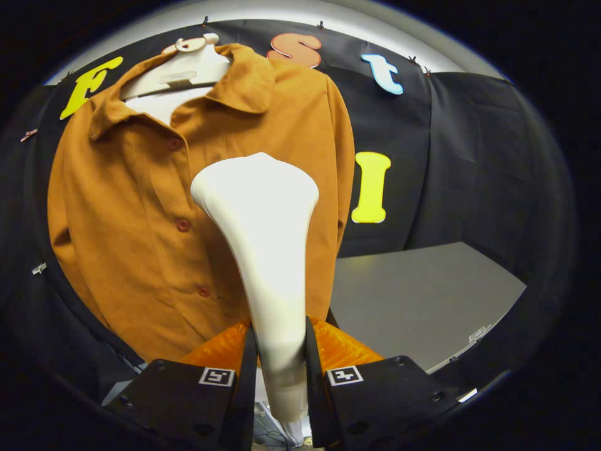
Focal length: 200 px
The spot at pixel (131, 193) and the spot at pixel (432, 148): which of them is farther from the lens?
the spot at pixel (432, 148)

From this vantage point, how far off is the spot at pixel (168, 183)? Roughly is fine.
18 centimeters

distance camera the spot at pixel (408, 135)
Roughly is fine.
76 centimeters

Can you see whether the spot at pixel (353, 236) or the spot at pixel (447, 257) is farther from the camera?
the spot at pixel (353, 236)

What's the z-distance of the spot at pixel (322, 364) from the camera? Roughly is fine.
8 centimeters

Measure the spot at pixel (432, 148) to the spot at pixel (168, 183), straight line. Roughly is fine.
111 centimeters

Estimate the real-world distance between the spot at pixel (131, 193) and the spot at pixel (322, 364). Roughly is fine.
25 centimeters

